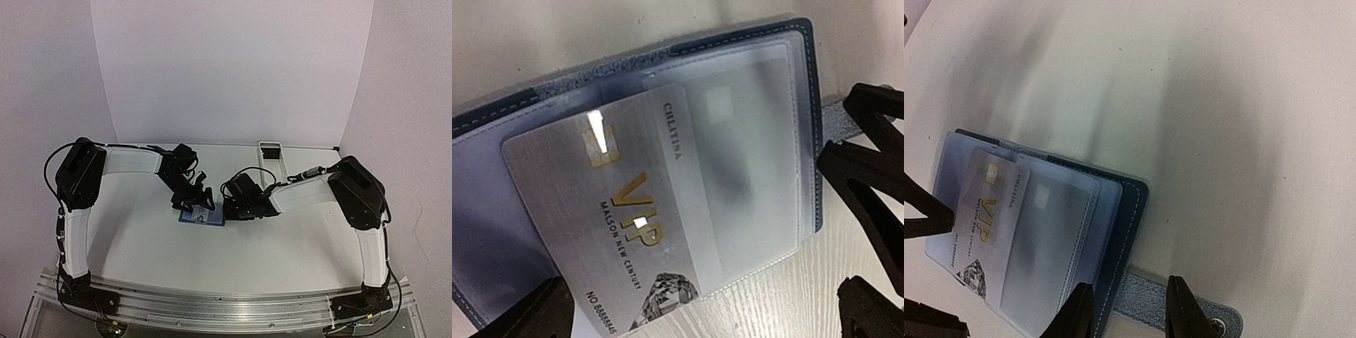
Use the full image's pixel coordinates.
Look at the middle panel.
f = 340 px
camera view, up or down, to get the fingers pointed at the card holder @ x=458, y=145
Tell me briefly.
Looks like up.
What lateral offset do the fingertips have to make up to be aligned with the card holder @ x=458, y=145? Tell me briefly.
My estimate is 7.0 centimetres to the left.
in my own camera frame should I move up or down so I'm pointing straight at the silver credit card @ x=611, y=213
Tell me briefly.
Go up.
